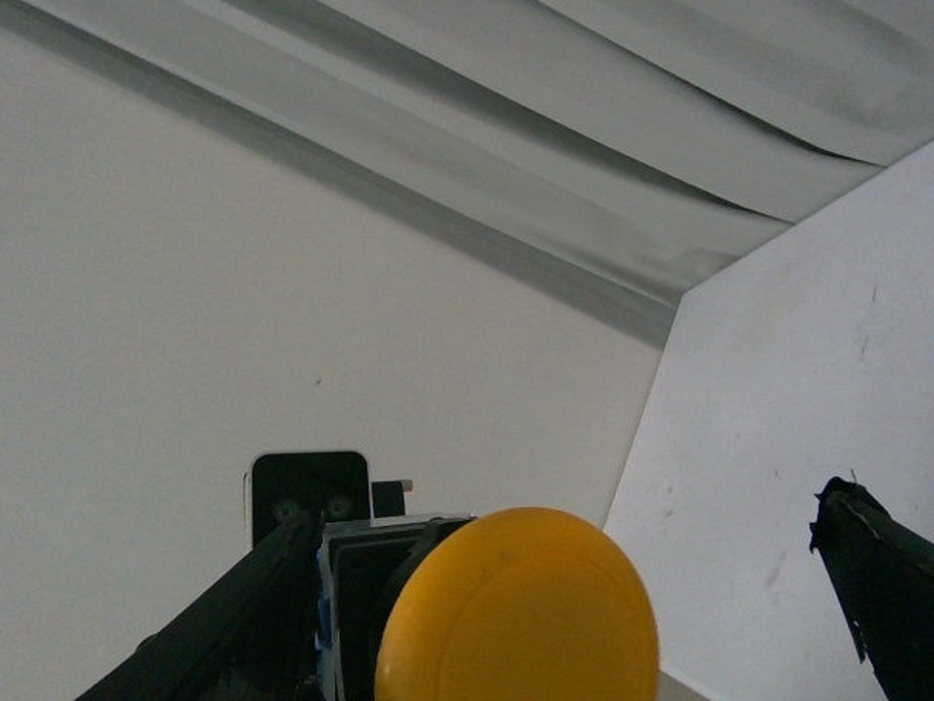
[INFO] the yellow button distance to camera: 7.0cm
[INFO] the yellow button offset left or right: Left by 0.5cm
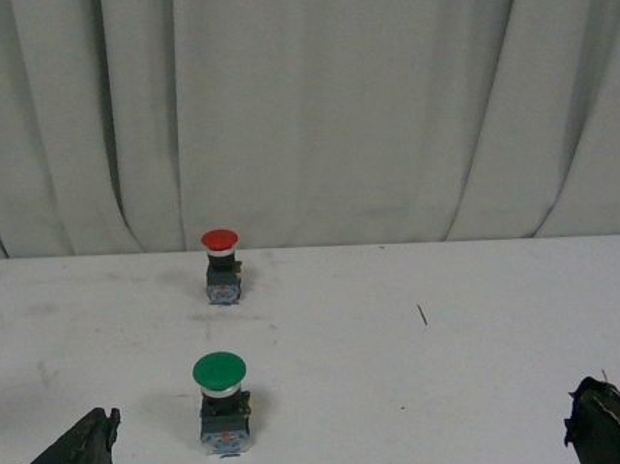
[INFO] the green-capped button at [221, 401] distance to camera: 39.7cm
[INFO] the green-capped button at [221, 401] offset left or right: Left by 4.7cm
